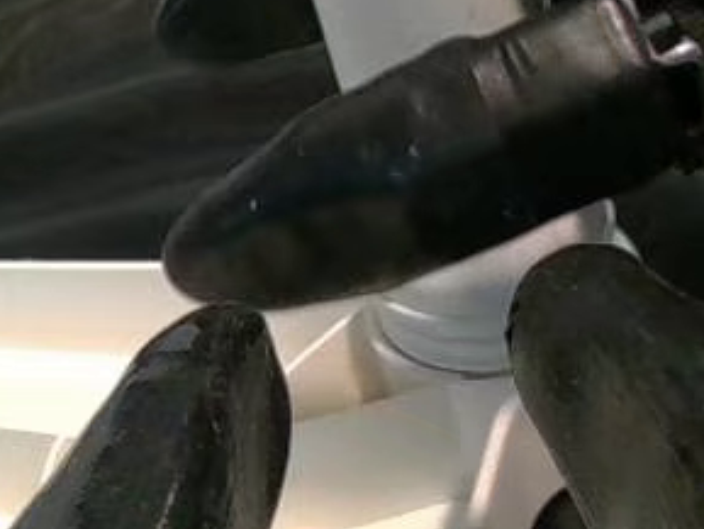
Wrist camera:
Prompt: camera to point (454, 157) distance pls
Roughly is fine.
Response: About 12 cm.

Prompt: What is the depth value of point (524, 164)? Roughly is fine.
Response: About 12 cm.

Prompt: From where the camera sits, does point (617, 96) lie nearer than point (595, 425)? True or false?
Response: False.

Prompt: Check: point (449, 130) nearer than 22 cm to camera? True or false?
Response: True.

